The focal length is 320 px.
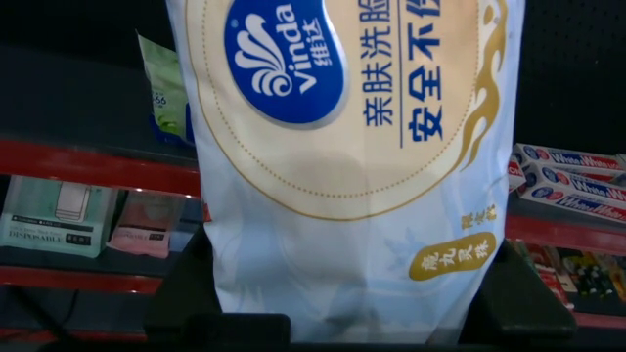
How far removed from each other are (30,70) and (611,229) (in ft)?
2.599

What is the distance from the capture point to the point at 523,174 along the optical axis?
43.2 centimetres

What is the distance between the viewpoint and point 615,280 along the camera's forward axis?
91.0 cm

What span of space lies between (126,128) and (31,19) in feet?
0.725

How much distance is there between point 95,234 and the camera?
2.079 feet

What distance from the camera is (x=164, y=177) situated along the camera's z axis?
333 millimetres

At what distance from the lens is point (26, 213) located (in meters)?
0.608

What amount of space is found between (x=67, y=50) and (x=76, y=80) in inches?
2.26

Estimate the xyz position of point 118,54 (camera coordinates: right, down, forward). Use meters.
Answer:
(-0.248, -0.159, 0.412)

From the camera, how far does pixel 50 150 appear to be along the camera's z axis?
31.2cm

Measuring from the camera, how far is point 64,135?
324 millimetres

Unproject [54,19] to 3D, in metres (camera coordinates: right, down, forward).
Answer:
(-0.331, -0.205, 0.412)

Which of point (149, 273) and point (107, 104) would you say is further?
point (149, 273)

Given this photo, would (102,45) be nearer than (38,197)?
Yes

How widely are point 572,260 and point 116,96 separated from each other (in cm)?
117.5

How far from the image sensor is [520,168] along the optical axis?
1.432 feet

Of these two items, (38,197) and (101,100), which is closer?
(101,100)
